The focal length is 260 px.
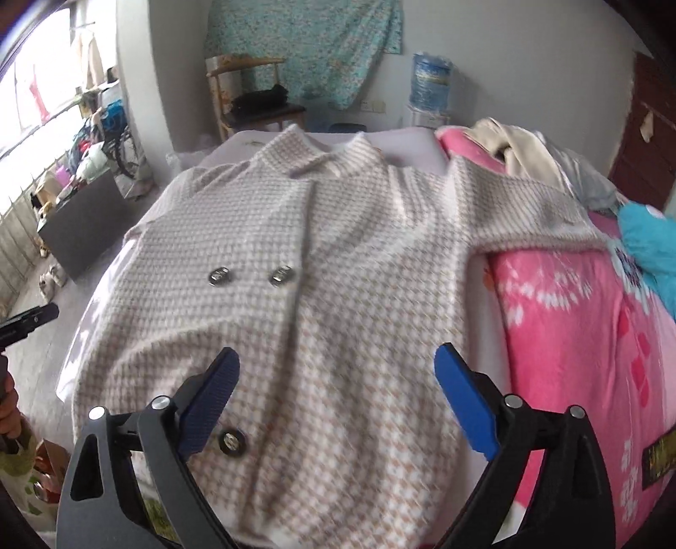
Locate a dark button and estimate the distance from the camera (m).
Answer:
(230, 441), 0.178 m

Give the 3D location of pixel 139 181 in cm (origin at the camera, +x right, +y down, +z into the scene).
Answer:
(-138.0, -68.9, 135.5)

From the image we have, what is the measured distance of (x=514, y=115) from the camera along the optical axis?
1321mm

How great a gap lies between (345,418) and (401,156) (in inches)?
20.17

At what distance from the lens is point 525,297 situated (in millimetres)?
257

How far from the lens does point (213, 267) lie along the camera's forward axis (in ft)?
0.920

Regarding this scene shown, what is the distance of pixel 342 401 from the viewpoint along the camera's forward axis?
0.679 ft

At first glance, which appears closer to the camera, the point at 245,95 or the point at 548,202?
the point at 548,202

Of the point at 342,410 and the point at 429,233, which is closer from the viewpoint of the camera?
the point at 342,410

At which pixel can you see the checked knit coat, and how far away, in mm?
(338,262), 280 mm

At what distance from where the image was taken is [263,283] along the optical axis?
260mm

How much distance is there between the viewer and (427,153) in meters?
0.499

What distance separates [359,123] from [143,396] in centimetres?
194.5

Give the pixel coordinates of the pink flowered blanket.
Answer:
(571,321)

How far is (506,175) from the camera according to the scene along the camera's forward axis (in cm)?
37.5

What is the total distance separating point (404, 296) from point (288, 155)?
1.219 ft

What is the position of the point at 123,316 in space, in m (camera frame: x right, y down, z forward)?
(-0.266, 0.047, 0.244)

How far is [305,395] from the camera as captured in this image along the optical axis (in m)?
0.210

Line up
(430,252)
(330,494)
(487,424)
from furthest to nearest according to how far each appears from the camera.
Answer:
(430,252)
(330,494)
(487,424)

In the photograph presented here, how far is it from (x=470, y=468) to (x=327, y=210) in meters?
0.347
